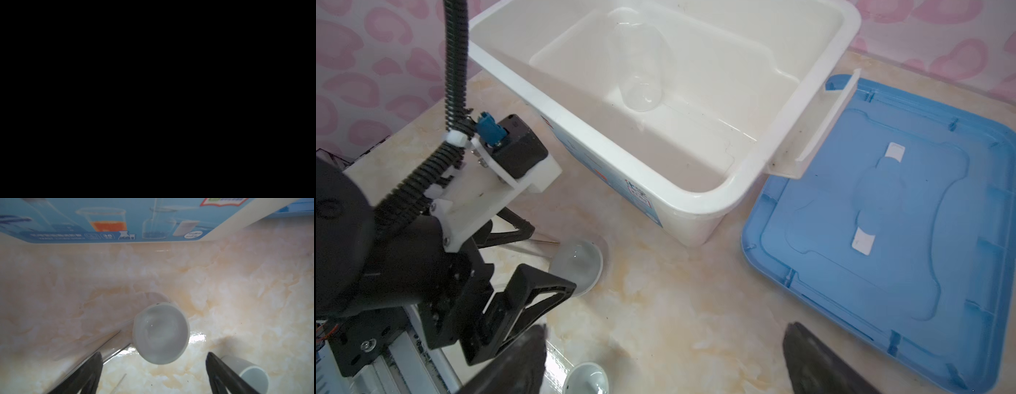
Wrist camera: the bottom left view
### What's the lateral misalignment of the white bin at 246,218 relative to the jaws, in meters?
Right 0.081 m.

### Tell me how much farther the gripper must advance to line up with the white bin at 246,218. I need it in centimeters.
4.8 cm.

